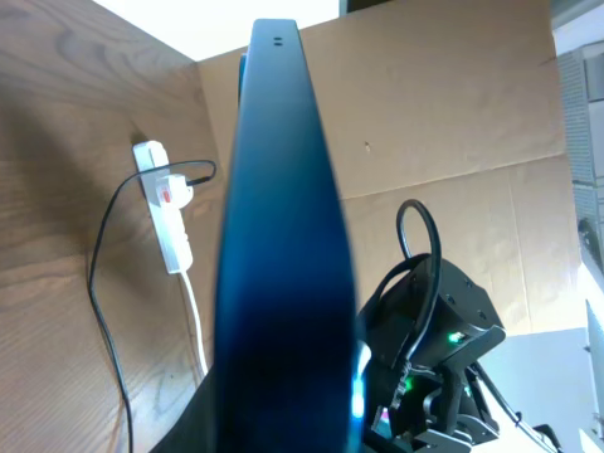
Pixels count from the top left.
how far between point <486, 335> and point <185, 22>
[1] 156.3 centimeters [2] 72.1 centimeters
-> 2
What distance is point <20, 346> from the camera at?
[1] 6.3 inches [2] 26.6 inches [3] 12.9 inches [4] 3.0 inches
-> 3
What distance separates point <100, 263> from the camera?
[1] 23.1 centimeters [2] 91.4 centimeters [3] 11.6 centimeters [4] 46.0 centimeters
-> 4
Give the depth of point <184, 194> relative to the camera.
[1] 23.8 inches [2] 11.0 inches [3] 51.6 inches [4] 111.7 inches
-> 1
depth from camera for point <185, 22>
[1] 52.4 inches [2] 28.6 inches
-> 2
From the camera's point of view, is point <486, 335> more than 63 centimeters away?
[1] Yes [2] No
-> 2
